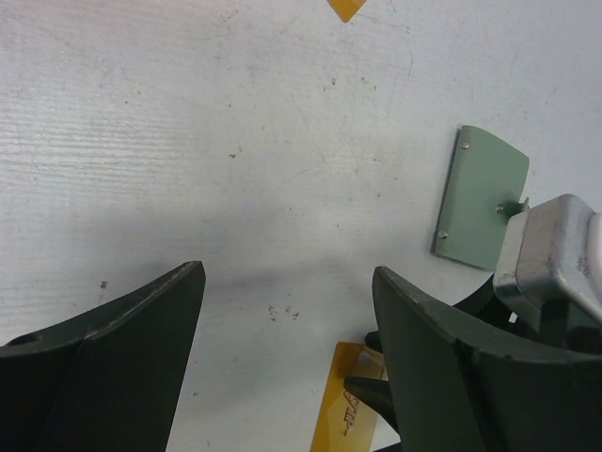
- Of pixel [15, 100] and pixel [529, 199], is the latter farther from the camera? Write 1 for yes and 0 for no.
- 1
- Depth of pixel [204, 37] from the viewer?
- I'd say 20.2 centimeters.
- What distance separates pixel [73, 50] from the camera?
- 17.6 centimeters, roughly.
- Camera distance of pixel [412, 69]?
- Roughly 26.9 centimeters from the viewpoint.
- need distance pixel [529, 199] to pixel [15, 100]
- roughly 38.5 centimeters
